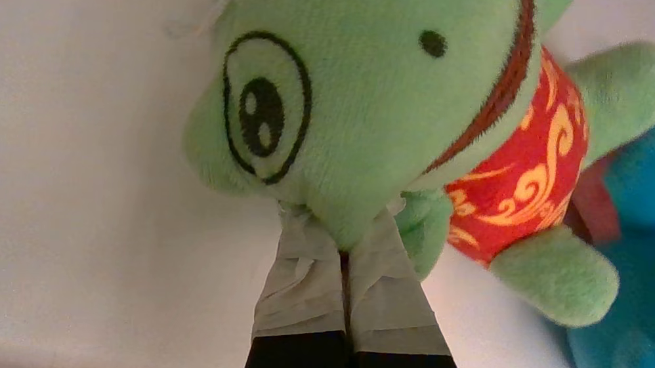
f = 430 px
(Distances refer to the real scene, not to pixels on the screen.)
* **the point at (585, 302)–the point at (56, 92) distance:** 20.9 cm.
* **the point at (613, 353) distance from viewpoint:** 19.1 cm.
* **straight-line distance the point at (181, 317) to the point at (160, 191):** 5.1 cm.
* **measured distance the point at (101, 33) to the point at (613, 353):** 25.6 cm.
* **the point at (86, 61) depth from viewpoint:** 16.4 cm.
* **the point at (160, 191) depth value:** 16.6 cm.
